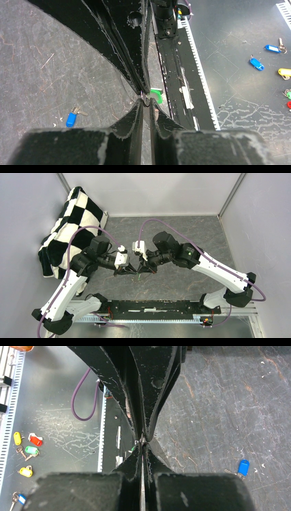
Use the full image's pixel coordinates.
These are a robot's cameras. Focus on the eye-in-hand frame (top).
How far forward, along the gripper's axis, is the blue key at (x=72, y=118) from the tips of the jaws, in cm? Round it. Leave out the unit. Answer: 12
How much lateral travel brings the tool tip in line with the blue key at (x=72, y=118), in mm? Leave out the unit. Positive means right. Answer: -224
